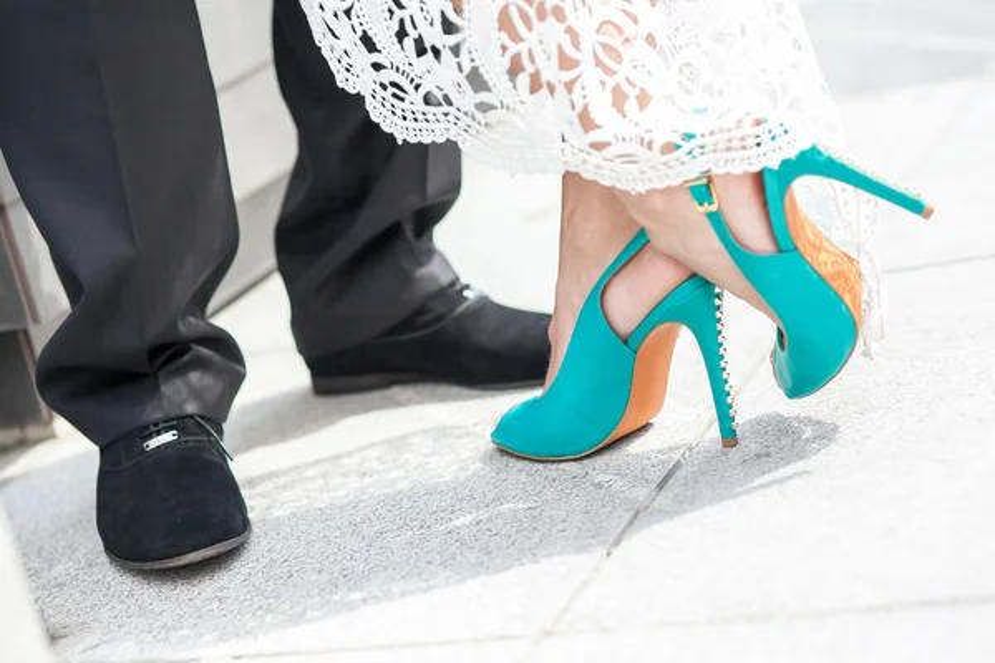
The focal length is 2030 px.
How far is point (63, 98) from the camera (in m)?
1.442
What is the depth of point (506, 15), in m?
1.316
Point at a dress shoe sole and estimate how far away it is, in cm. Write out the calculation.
Pixel: (402, 380)
Edge pixels: (312, 383), (541, 383)
Apparent size = 541 - 312 = 229 px
True size ≈ 19.7 cm
Distance from the camera = focal length * true size / apparent size = 2030 * 19.7 / 229 = 174.6 cm
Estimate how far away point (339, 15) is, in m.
1.381
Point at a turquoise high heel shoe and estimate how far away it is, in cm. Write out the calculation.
Pixel: (806, 271)
Edge pixels: (800, 154), (813, 390)
Apparent size = sqrt((813 - 800)^2 + (390 - 154)^2) = 236 px
True size ≈ 15.5 cm
Distance from the camera = focal length * true size / apparent size = 2030 * 15.5 / 236 = 133.3 cm
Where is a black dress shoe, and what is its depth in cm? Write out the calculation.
Pixel: (445, 348)
Edge pixels: (310, 370), (548, 332)
Apparent size = sqrt((548 - 310)^2 + (370 - 332)^2) = 241 px
True size ≈ 20.1 cm
Distance from the camera = focal length * true size / apparent size = 2030 * 20.1 / 241 = 169.3 cm
